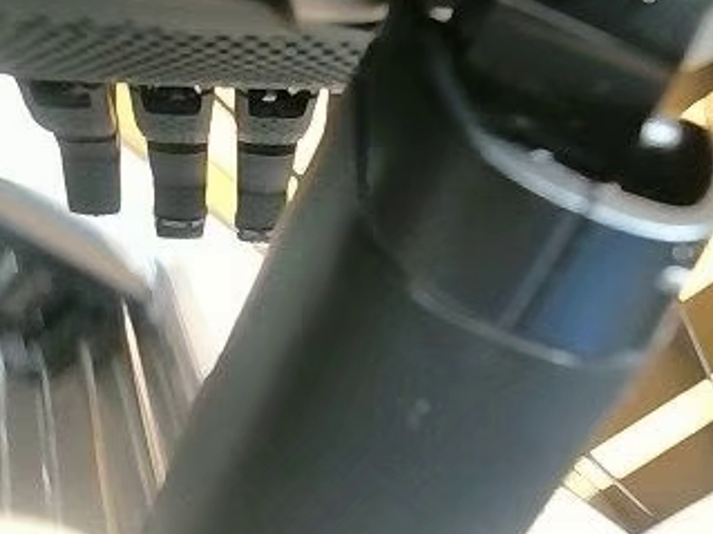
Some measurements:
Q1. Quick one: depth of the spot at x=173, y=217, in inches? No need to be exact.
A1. ~7in

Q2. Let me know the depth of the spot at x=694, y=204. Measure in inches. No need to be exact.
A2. ~2in

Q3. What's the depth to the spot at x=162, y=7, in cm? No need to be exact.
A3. ~6cm

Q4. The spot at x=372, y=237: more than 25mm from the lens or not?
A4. Yes

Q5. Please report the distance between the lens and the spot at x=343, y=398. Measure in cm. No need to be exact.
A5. ~5cm

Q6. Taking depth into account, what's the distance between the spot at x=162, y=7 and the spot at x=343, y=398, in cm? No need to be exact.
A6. ~4cm

